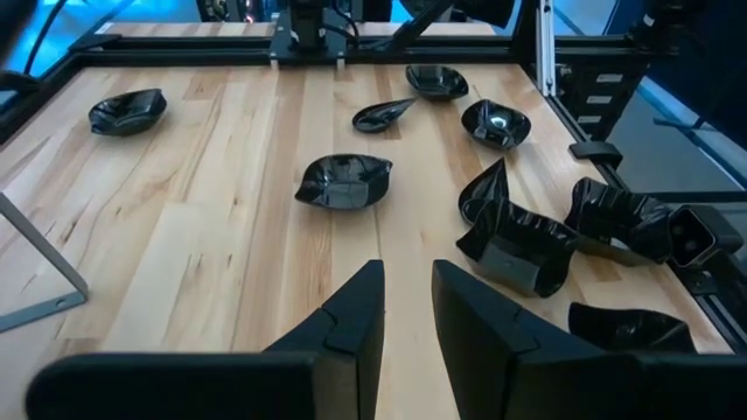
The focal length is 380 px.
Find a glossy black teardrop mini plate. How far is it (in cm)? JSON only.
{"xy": [346, 179], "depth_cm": 38.9}
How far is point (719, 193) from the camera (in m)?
1.80
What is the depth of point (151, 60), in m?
0.61
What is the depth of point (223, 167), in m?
0.44
